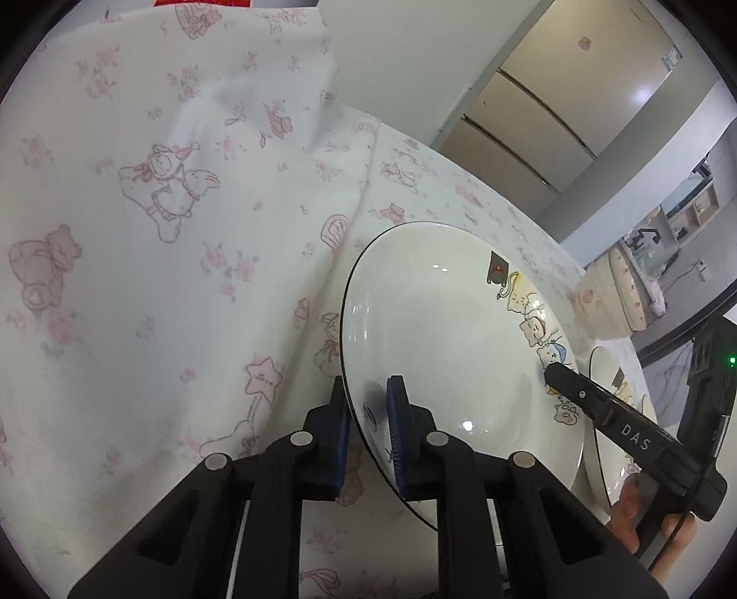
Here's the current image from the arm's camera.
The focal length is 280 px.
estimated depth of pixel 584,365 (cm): 26.3
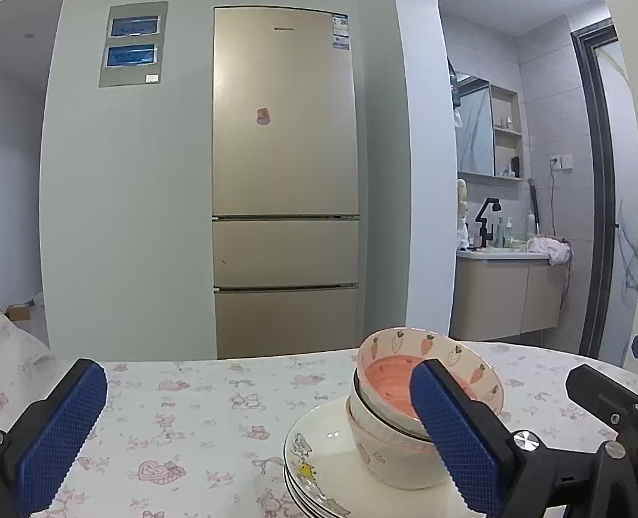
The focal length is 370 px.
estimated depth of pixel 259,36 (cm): 115.7
